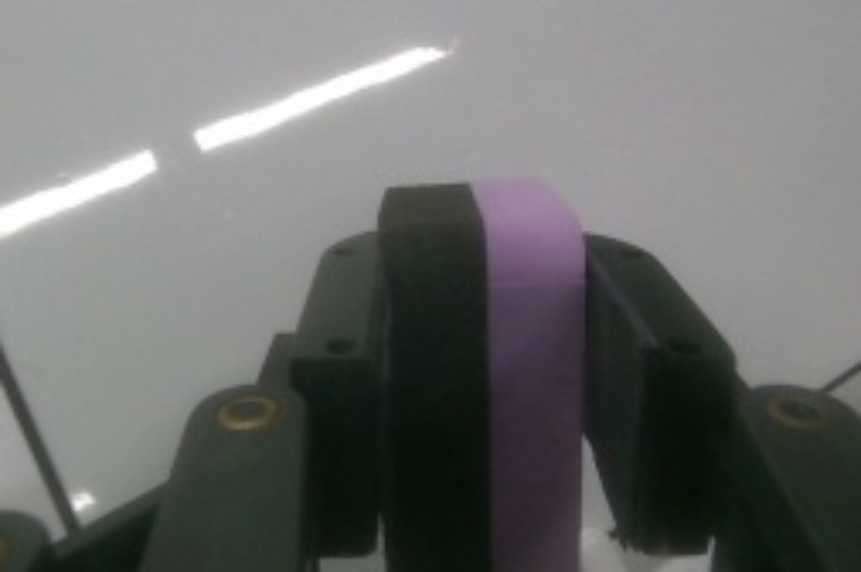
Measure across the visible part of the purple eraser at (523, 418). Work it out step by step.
Actual size ≈ 1.1 cm
Opposite edges: (491, 420), (579, 416)
Size in the image = √((579 - 491)² + (420 - 416)²) = 88 px
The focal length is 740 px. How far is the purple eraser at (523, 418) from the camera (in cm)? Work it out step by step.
Depth = focal length · actual size / size in the image = 740 · 1.1 / 88 = 9.3 cm
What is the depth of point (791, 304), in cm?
26.0
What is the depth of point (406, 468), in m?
0.091
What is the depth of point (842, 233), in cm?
27.3
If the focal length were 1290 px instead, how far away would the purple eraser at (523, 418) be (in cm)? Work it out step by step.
Depth = focal length · actual size / size in the image = 1290 · 1.1 / 88 = 16.1 cm
